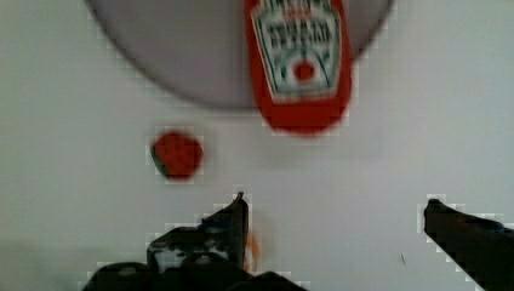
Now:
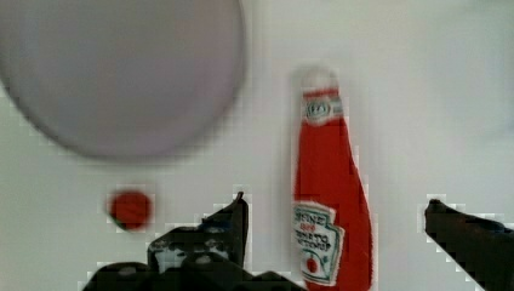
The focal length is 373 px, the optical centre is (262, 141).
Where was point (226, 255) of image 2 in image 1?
on the gripper
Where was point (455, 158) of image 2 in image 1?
[360, 196]
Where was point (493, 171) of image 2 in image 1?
[403, 229]
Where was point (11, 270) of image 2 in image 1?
out of view
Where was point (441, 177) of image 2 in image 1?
[338, 213]
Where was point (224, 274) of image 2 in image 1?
on the gripper
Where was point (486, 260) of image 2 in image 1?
on the gripper
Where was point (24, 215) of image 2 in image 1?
out of view
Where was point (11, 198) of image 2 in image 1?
out of view
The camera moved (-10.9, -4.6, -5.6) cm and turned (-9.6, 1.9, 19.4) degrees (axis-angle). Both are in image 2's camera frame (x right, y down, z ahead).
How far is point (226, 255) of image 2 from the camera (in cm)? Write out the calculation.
Match in image 1: it moves with the camera, so can't triangulate
Estimated depth ≈ 10.8 cm
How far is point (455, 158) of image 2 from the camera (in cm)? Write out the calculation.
Match in image 1: (360, 196)
Lens distortion: small
Without the rotation = (360, 196) rotated by (9.6, -1.9, -19.4) degrees = (349, 101)
Shift in x = 349 - 455 = -106 px
Pixels from centre = 349 - 262 = 87 px
Depth = (focal length * move right - pixels from centre * move ahead) / shift = (373 * (-10.9) - 87 * (-5.6)) / (-106) = (-4065.7 - (-487.2)) / (-106) = -3578.5 / (-106) = 33.8 cm
